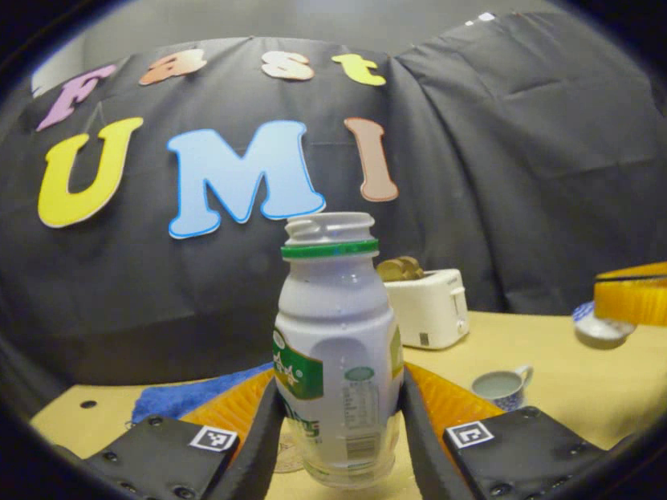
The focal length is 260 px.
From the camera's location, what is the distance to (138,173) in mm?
478

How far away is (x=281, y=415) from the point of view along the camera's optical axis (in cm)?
9.9

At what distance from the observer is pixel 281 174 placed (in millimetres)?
633

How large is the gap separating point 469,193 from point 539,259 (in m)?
0.37

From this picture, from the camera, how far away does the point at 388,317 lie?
99 millimetres

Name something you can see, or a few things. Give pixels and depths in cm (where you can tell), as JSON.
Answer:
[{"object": "cloth", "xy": [179, 399], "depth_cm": 32.9}, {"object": "white-and-blue teapot", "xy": [502, 387], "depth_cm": 20.9}, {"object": "lid", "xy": [596, 328]}, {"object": "toaster", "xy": [430, 308], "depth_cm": 49.5}, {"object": "round coaster", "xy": [286, 461]}, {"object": "white water bottle", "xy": [335, 363]}]

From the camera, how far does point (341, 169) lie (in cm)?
71.9

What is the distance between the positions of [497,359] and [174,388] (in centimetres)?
62.8

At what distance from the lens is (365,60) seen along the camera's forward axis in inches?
33.76

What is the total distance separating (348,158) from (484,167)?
507 mm

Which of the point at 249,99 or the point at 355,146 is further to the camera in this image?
the point at 355,146

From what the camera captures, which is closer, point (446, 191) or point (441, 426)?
point (441, 426)

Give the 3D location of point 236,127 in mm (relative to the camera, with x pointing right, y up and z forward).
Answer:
(-265, 378, 596)

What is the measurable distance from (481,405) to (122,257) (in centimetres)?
67.1

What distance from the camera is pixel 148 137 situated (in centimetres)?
48.9

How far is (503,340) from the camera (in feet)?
1.41

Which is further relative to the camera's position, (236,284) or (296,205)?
(296,205)

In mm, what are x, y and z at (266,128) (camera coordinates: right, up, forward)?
(-185, 378, 627)
